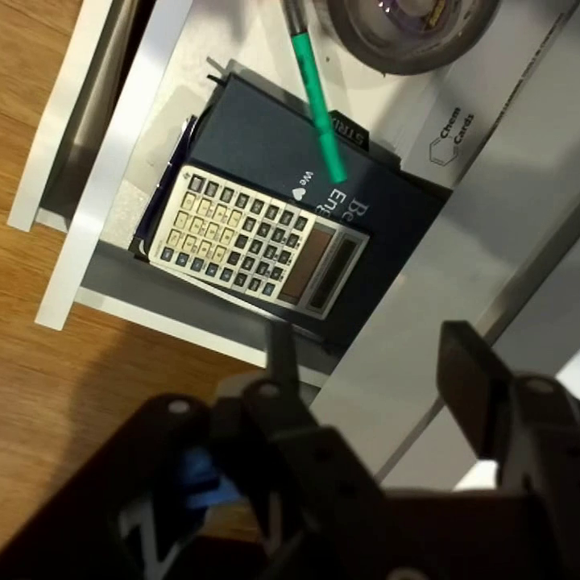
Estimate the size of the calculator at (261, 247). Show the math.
Actual span ≈ 13.4 cm
Edge pixels: (164, 211), (346, 280)
Apparent span = √((346 - 164)² + (280 - 211)²) = 195 px
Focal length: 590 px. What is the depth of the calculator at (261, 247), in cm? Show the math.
Distance from the camera = focal length · actual span / apparent span = 590 · 13.4 / 195 = 40.5 cm
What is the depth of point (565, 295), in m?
0.212
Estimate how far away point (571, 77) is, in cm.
27.3
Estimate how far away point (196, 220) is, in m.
0.379
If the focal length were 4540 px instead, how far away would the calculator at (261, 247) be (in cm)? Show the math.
Distance from the camera = focal length · actual span / apparent span = 4540 · 13.4 / 195 = 312.0 cm
